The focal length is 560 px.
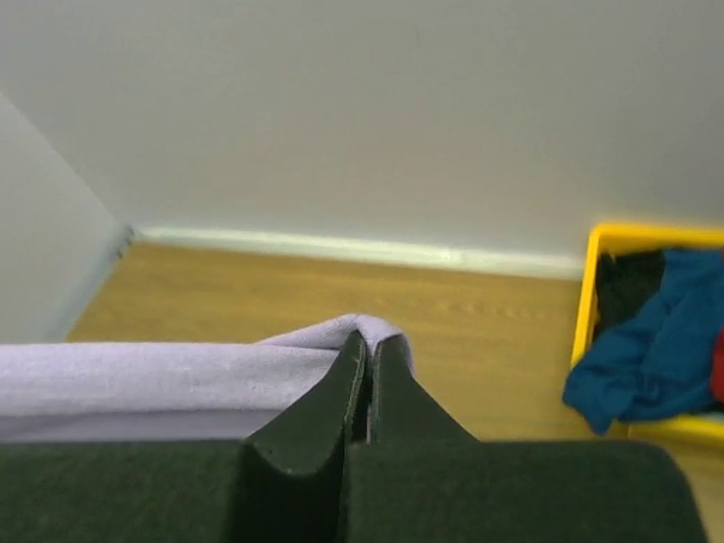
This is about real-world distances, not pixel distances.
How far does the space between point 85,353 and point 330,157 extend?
0.58 metres

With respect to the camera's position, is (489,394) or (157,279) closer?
(489,394)

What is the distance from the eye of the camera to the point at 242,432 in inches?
6.85

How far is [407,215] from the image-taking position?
0.77m

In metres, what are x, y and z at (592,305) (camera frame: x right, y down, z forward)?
(0.258, 0.038, 0.606)

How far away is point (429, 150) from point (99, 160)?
56.0cm

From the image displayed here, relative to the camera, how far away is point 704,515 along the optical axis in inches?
19.51

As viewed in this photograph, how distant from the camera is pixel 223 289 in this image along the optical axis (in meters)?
0.87

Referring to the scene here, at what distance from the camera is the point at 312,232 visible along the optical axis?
87.3 cm

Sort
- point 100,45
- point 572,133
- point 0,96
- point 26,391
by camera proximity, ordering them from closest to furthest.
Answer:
1. point 26,391
2. point 572,133
3. point 100,45
4. point 0,96

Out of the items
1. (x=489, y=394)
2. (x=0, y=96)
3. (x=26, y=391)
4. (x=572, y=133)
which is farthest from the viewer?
(x=0, y=96)

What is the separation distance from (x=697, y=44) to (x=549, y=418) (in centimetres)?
39.4

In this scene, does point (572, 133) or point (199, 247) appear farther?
point (199, 247)

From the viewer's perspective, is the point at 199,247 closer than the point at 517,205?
No

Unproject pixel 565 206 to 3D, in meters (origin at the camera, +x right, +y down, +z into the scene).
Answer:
(0.247, -0.079, 0.658)

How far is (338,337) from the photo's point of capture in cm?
15.3

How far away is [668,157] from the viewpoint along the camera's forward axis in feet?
1.82

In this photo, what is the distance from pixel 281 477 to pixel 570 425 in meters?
0.61

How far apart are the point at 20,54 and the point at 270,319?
0.49m

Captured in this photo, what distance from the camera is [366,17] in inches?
21.57

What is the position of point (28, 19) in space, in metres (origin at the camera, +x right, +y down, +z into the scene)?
(-0.413, -0.314, 0.706)

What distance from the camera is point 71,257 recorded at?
97.1cm

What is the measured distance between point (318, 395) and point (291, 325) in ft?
2.28
